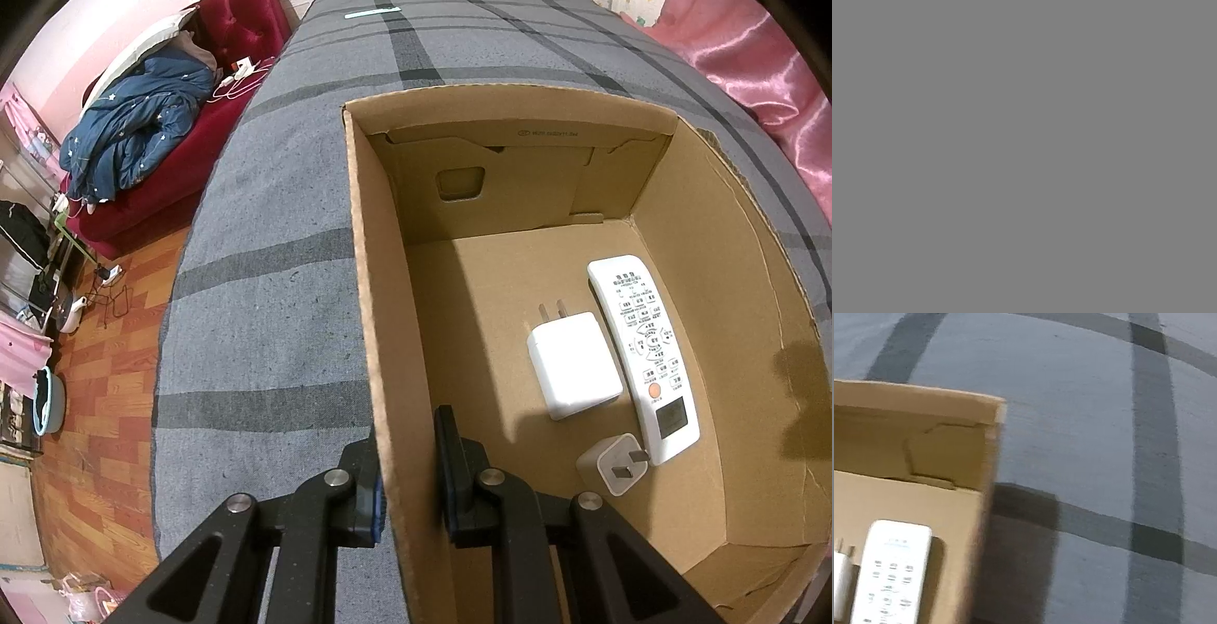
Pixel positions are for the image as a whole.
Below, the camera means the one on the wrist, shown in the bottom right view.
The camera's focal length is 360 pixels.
1. Quick check: how far is the white remote at (889, 607) from the grey plaid bed cover at (1107, 363)?
Roughly 36.3 cm.
2. How far off is the grey plaid bed cover at (1107, 363) from whoever took this picture?
Somewhere near 42.2 cm.
3. The point at (940, 375) — depth?
It's about 37.7 cm away.
4. is the white remote at (889, 607) behind the point at (1001, 395) depth-wise
no
5. How far is the point at (1001, 395) located from the point at (1138, 512)?
Roughly 18.1 cm.
